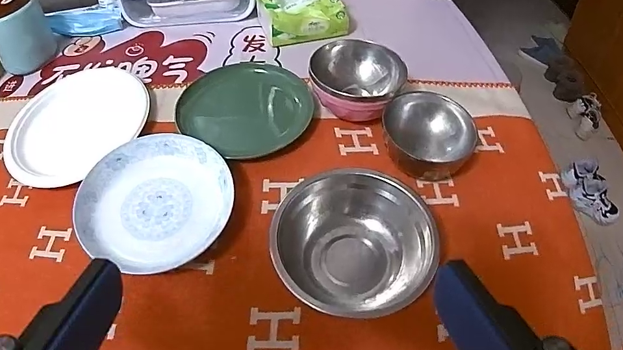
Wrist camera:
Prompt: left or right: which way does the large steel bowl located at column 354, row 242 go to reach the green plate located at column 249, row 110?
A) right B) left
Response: B

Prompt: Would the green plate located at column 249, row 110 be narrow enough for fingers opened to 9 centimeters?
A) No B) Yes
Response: A

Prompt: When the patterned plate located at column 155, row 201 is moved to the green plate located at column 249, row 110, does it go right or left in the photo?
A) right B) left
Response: A

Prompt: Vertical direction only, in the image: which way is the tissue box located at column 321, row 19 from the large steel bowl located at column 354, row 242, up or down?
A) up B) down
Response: A

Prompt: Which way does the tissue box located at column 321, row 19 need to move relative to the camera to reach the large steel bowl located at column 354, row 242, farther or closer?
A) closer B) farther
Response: A

